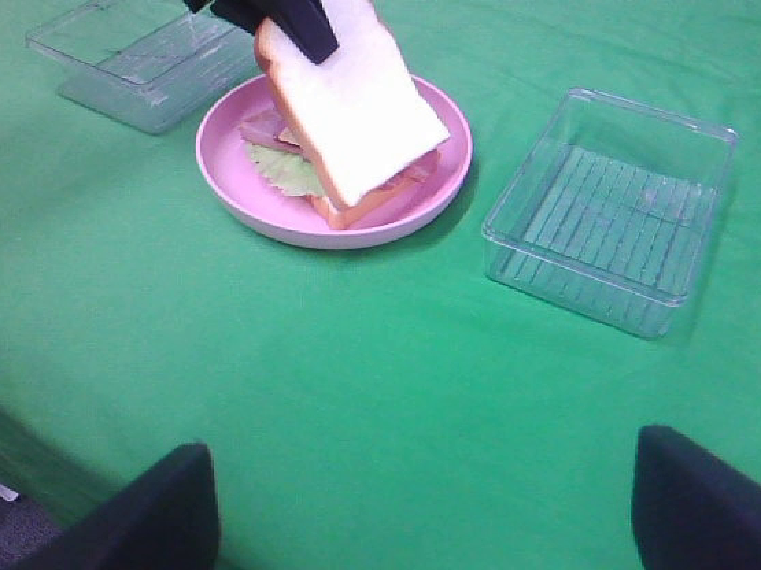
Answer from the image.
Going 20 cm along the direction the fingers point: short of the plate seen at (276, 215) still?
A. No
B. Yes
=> B.
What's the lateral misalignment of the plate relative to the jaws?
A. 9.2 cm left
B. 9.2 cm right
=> A.
